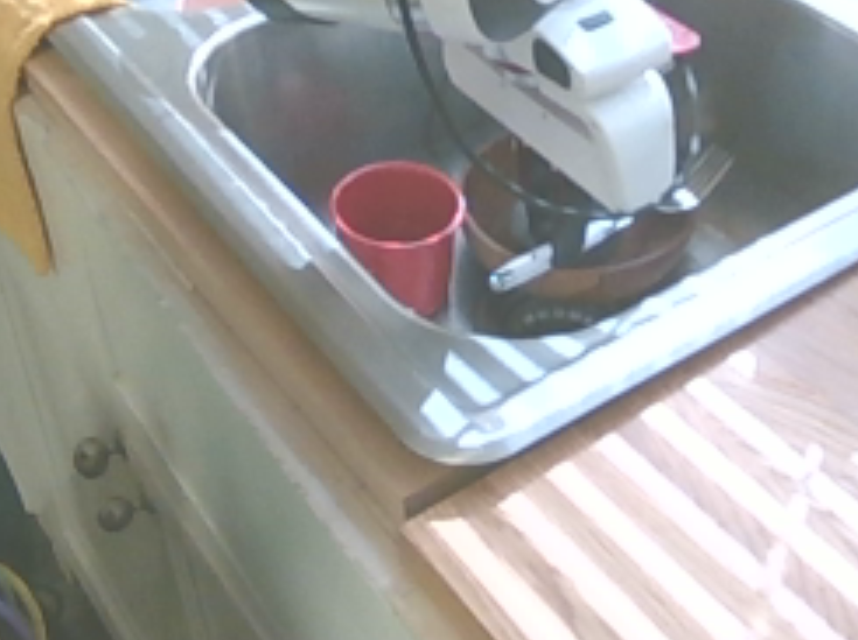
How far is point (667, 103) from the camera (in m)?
0.754
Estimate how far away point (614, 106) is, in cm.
74.1
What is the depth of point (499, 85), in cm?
84.2
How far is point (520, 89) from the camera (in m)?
0.820
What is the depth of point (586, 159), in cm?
77.8
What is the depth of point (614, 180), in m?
0.753
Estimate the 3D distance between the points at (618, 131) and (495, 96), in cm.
13.2
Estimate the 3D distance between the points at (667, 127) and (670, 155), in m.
0.018
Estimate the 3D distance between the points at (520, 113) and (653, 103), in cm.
10.9
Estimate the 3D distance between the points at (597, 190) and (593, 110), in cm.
6.2
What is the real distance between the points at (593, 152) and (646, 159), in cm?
3.1
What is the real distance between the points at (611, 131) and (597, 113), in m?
0.012
